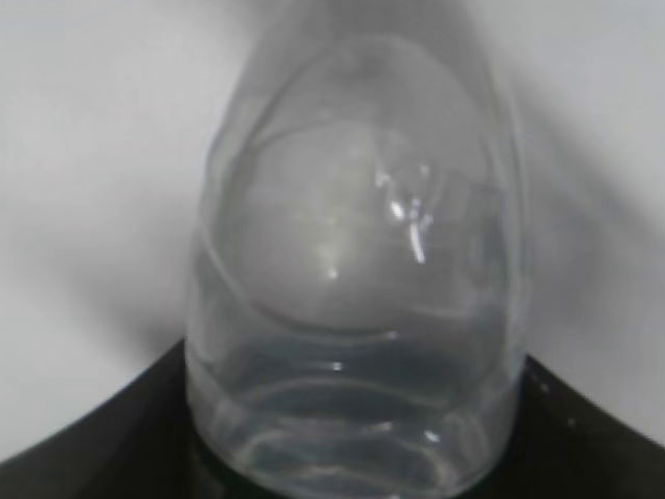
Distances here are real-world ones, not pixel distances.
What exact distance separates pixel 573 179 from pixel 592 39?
30 mm

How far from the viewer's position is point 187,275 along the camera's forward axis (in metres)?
0.126

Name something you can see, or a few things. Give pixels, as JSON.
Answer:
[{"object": "clear bottle", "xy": [354, 261]}]

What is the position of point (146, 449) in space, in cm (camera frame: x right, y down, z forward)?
(-2.9, 3.1, 8.2)

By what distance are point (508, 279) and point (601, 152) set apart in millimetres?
35

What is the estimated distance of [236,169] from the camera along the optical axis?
0.118 m

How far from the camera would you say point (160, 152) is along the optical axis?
11.6 cm

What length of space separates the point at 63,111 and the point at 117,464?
0.258 feet

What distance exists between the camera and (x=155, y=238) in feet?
0.403

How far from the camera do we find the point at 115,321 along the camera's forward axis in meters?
0.131

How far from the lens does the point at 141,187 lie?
119 millimetres

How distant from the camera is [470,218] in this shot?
123 mm

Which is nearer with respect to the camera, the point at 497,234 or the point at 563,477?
the point at 563,477

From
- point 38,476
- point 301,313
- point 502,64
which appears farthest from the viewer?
point 301,313

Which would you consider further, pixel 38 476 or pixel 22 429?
pixel 22 429

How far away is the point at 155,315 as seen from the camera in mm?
130

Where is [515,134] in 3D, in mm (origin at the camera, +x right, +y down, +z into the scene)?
(40, -25, 113)
